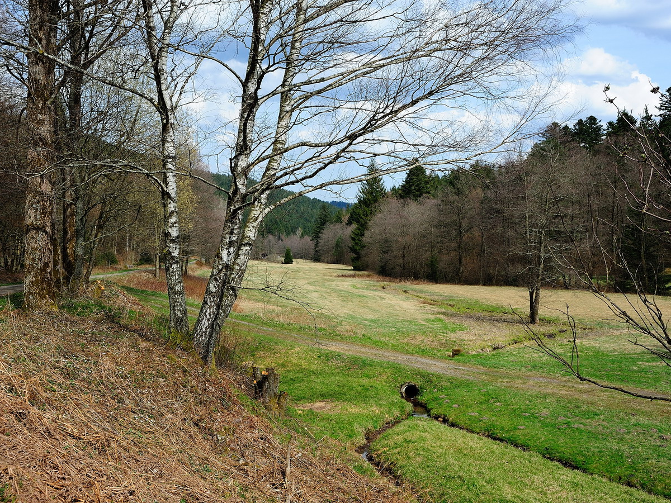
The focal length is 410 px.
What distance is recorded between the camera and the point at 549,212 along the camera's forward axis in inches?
820

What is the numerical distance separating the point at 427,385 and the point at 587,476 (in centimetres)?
638

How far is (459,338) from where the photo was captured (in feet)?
68.9

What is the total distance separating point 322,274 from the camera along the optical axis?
55.1 m

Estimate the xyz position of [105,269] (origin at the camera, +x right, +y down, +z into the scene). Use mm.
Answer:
(-18359, 1414, 32985)

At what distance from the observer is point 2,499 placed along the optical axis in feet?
10.0

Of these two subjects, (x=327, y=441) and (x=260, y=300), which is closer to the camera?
(x=327, y=441)

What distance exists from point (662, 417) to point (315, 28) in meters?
12.4

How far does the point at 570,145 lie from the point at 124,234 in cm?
2999

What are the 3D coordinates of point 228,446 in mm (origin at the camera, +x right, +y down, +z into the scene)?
(-1398, 2565, 5396)

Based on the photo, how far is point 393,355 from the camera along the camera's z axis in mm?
17322

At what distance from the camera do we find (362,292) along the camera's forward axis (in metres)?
37.3

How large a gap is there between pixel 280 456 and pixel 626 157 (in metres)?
5.19

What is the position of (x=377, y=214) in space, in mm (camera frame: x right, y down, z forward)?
(5589, -4875, 54264)

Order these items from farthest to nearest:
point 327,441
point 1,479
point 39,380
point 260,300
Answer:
point 260,300
point 327,441
point 39,380
point 1,479

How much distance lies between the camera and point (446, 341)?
20.3 metres

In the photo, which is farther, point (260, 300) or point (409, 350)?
point (260, 300)

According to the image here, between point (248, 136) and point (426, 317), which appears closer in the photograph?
point (248, 136)

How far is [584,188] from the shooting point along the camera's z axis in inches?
785

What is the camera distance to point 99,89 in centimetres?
1389

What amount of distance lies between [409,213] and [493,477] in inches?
1757

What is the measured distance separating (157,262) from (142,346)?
2219cm

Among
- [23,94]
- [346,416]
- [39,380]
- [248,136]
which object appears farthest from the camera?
[23,94]
